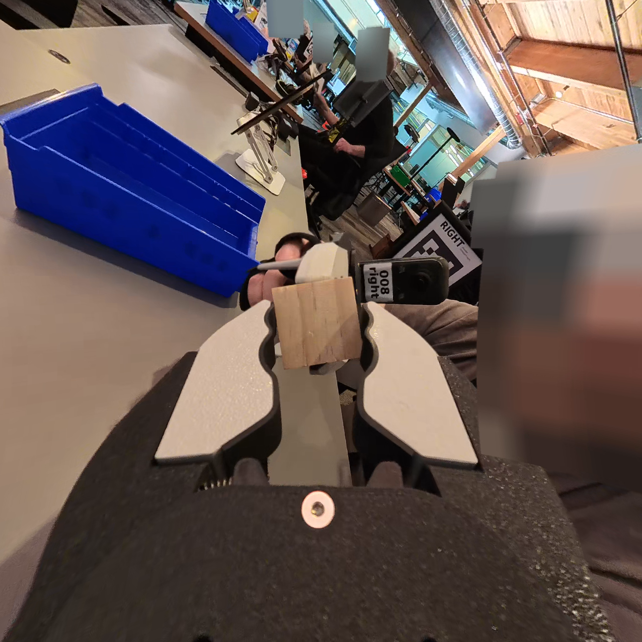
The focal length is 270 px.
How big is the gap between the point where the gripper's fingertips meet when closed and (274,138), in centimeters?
143.4

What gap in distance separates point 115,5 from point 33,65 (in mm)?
4002

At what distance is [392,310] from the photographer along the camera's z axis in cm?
46.7

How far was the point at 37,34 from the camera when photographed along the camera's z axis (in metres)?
0.592

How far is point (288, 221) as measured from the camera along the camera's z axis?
2.804 feet

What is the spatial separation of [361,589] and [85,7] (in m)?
4.156

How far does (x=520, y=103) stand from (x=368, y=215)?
379.8 centimetres

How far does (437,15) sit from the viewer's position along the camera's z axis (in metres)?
4.303

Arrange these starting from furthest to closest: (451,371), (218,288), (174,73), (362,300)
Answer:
(174,73), (218,288), (362,300), (451,371)

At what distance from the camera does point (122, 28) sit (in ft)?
2.994

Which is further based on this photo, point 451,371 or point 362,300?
point 362,300

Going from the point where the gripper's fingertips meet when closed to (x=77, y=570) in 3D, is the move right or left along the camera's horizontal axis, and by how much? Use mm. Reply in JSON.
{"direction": "left", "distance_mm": 39}

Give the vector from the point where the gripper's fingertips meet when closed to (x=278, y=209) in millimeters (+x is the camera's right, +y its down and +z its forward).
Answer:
(-137, -350, 718)

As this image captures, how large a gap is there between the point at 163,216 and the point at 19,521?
303 mm

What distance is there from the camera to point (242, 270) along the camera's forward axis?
0.403 m

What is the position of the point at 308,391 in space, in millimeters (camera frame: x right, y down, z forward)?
(-21, 117, 447)

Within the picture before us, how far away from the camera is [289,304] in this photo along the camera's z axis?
0.404 feet

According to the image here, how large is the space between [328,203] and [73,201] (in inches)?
82.57

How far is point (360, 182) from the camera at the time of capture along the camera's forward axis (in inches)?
82.46

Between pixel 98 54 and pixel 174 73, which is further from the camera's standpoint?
pixel 174 73

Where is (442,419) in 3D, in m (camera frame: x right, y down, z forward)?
(0.032, 0.026, 0.071)

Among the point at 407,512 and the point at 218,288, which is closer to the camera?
the point at 407,512

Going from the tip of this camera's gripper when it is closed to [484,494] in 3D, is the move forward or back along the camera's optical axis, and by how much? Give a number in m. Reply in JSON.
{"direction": "back", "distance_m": 0.089}

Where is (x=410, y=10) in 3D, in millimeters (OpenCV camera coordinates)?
(1454, -5070, 4394)

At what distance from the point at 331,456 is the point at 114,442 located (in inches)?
15.15

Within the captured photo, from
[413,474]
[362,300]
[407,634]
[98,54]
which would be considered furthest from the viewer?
[98,54]

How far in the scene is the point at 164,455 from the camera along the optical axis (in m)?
0.061
